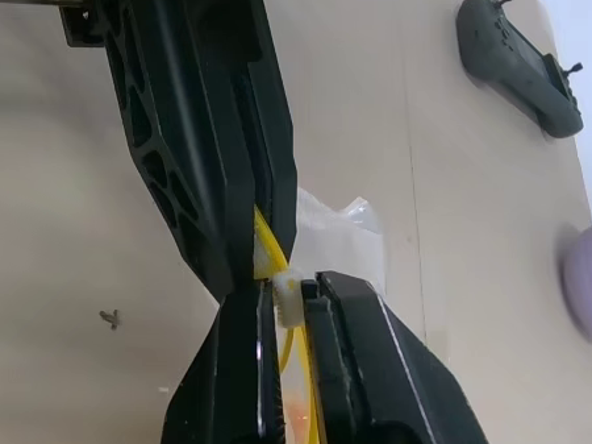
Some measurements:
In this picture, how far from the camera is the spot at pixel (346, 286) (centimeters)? about 8.7 cm
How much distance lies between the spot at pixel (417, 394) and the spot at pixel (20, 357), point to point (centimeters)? about 13.8 cm
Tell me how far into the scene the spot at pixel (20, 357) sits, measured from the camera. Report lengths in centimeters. about 15.5 cm
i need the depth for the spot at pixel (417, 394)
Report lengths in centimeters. about 6.4 cm
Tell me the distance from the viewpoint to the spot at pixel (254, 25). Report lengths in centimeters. about 12.4 cm
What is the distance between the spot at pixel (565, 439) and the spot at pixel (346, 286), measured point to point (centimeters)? about 42.0 cm
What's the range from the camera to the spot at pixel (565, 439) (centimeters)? about 41.7 cm
